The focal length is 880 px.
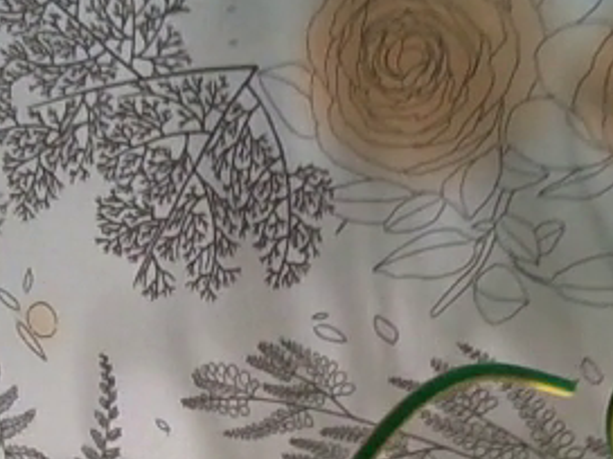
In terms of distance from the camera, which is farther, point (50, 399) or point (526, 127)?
point (50, 399)

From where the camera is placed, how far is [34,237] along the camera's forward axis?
6.99 inches

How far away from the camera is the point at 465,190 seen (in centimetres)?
14.7

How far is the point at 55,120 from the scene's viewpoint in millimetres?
175

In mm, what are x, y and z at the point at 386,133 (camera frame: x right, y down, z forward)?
(14, -16, 151)

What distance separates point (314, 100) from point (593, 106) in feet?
0.15

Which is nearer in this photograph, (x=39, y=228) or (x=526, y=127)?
(x=526, y=127)

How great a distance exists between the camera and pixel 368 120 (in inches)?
6.00

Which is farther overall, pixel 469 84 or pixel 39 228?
pixel 39 228

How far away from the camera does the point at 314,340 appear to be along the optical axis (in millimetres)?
158

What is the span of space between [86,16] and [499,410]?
0.11 metres

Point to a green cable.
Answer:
(431, 394)

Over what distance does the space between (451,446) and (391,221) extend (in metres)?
0.04

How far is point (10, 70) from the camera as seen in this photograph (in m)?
0.18

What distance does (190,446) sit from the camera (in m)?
0.17

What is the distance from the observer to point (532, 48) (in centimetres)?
14.2

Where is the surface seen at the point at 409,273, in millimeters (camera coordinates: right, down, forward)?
(18, 8, 151)

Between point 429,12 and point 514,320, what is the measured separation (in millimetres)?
53
